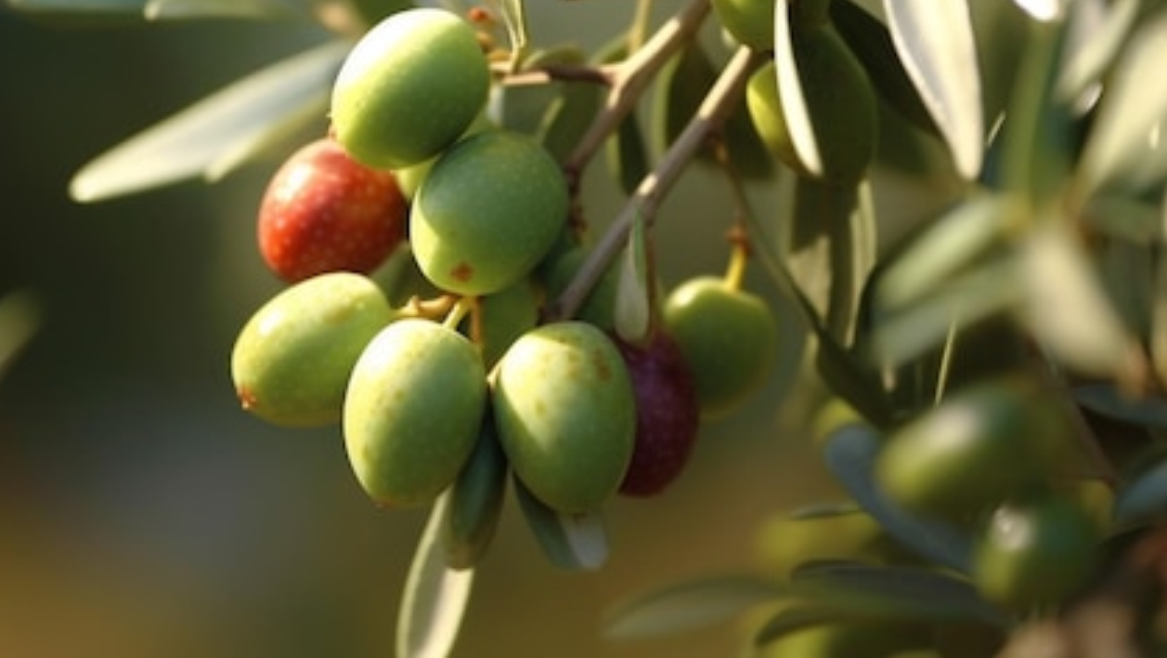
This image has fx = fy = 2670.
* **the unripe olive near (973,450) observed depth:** 28.6 centimeters.
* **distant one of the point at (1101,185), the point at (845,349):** The point at (845,349).
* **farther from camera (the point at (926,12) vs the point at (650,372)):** The point at (650,372).
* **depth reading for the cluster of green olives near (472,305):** 38.1 centimeters.
